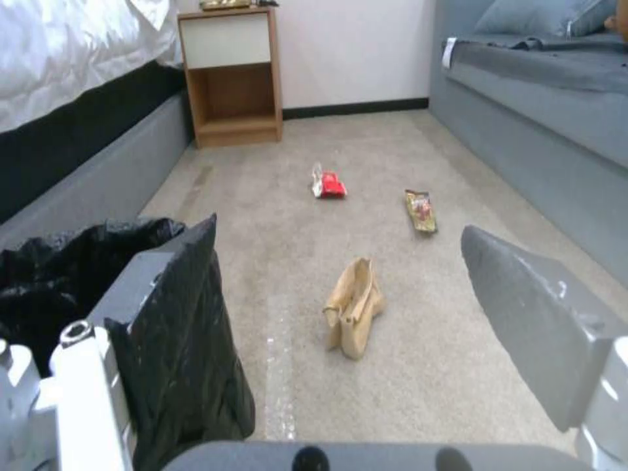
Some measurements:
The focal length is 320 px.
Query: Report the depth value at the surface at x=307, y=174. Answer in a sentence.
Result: Measured from the camera, the surface at x=307, y=174 is 1227 millimetres away.
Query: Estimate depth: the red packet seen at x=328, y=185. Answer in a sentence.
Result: From the lens, the red packet seen at x=328, y=185 is about 1064 millimetres away.
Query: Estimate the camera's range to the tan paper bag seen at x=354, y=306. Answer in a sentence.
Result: The camera is separated from the tan paper bag seen at x=354, y=306 by 633 millimetres.
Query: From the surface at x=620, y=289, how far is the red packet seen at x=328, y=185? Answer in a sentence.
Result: Going straight from the surface at x=620, y=289 to the red packet seen at x=328, y=185 covers 749 millimetres.
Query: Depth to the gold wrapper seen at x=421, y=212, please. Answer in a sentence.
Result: The distance between the lens and the gold wrapper seen at x=421, y=212 is 955 millimetres.
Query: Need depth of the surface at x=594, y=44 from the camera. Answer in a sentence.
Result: The surface at x=594, y=44 is at a depth of 873 millimetres.
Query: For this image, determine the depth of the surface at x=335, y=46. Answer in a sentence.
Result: Along the camera's viewing axis, the surface at x=335, y=46 is 1673 millimetres out.
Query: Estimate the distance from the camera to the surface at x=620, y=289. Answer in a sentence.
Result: The camera's distance to the surface at x=620, y=289 comes out to 674 millimetres.
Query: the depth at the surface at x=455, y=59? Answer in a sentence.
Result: In this image, the depth of the surface at x=455, y=59 is roughly 1340 millimetres.
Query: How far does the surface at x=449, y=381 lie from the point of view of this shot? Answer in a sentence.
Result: Looking through the camera, the surface at x=449, y=381 is about 544 millimetres away.
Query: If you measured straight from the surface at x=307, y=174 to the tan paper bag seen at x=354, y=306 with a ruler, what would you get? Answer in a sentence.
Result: The real-world distance between the surface at x=307, y=174 and the tan paper bag seen at x=354, y=306 is approximately 665 millimetres.
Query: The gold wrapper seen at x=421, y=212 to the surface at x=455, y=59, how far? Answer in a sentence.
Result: The segment joining the gold wrapper seen at x=421, y=212 and the surface at x=455, y=59 has a length of 691 millimetres.
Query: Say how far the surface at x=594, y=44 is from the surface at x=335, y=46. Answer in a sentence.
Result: The real-world distance between the surface at x=594, y=44 and the surface at x=335, y=46 is approximately 1092 millimetres.
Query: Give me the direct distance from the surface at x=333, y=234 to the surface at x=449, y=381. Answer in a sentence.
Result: A string stretched from the surface at x=333, y=234 to the surface at x=449, y=381 would measure 446 millimetres.
